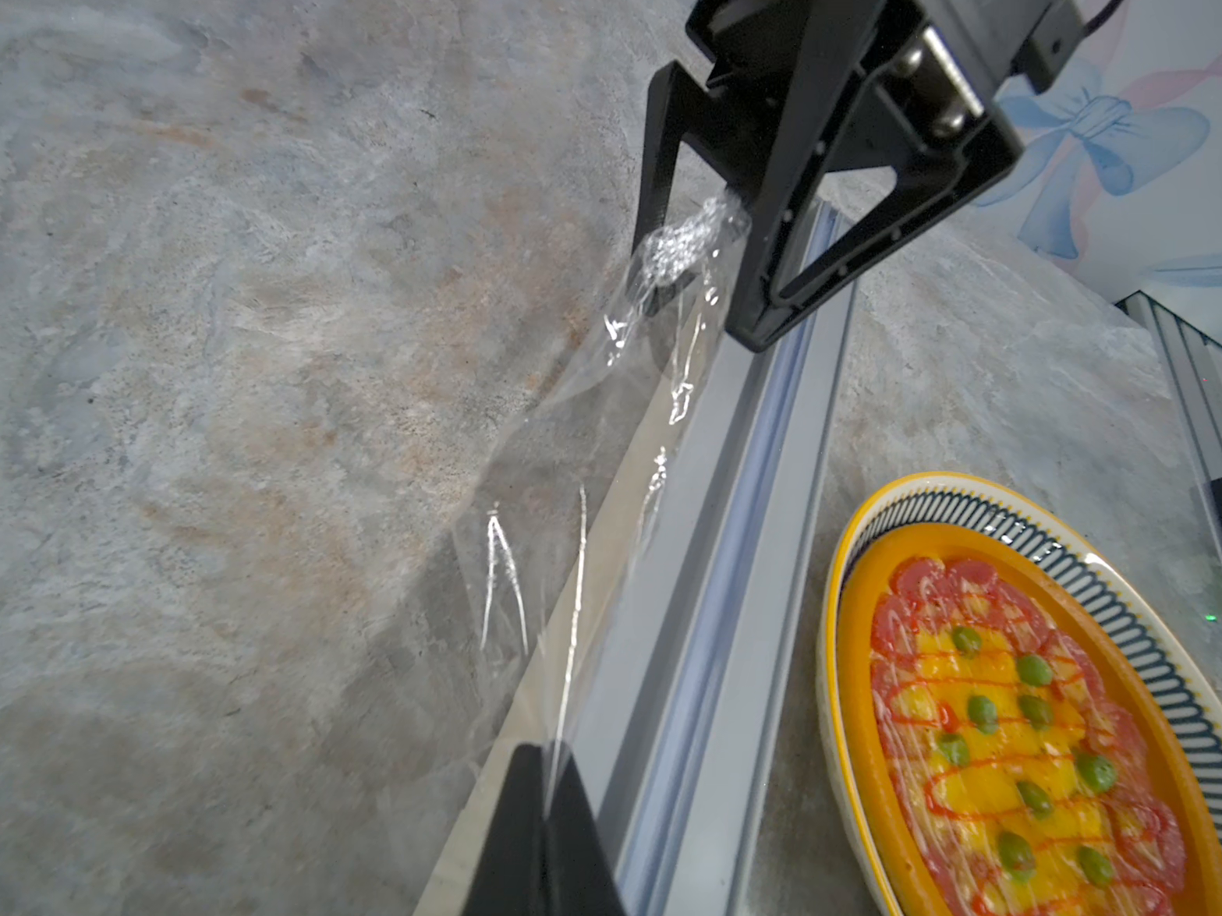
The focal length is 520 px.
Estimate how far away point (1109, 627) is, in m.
0.232
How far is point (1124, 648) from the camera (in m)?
0.230
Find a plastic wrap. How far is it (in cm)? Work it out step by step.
Pixel: (546, 546)
Opposite edges: (485, 699), (674, 223)
Apparent span = √((674 − 485)² + (699 − 223)²) = 512 px
Actual span ≈ 17.8 cm
Depth = focal length × actual span ÷ apparent span = 520 × 17.8 ÷ 512 = 18.1 cm
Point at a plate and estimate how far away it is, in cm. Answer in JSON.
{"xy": [977, 527], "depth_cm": 23.8}
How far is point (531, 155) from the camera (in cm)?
28.9
